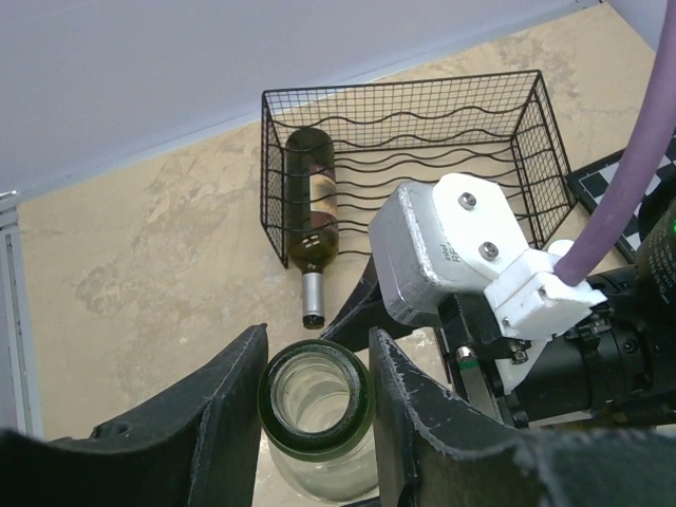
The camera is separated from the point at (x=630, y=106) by 74 cm.
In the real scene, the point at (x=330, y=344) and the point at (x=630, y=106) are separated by 84 cm, point to point.
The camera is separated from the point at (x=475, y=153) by 72 cm.
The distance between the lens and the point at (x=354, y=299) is 26 cm.
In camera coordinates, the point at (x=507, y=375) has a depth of 16 cm.
